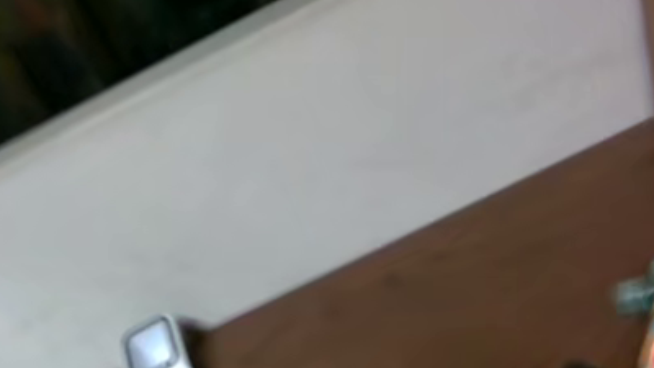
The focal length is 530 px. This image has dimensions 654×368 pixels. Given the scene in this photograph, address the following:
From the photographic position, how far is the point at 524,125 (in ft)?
2.59

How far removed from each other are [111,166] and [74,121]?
7.0 cm

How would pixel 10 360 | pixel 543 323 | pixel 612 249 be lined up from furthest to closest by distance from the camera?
pixel 10 360 > pixel 612 249 > pixel 543 323

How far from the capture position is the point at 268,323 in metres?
0.76

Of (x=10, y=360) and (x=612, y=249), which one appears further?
(x=10, y=360)

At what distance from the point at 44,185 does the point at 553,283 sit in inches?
24.96

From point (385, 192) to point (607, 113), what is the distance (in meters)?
0.34

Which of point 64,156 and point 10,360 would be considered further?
point 10,360

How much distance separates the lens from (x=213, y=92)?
2.154ft

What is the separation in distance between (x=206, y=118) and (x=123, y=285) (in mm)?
273

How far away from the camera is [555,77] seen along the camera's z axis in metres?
0.77

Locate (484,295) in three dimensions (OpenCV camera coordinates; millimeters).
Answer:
(191, 137, 662)

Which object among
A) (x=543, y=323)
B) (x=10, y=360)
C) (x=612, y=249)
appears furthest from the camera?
(x=10, y=360)

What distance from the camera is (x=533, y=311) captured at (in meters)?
0.62

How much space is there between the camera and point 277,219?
74.9 cm

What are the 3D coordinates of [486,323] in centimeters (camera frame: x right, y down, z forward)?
(18.3, 16.2, 62.5)

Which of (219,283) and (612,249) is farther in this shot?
(219,283)

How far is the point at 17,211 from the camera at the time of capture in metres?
0.65

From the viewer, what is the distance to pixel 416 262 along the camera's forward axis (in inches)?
29.99

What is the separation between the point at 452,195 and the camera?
31.79 inches

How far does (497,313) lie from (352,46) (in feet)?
1.20

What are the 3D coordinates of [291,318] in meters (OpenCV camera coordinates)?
(-0.052, 0.194, 0.756)

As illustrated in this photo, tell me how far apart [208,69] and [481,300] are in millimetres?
434
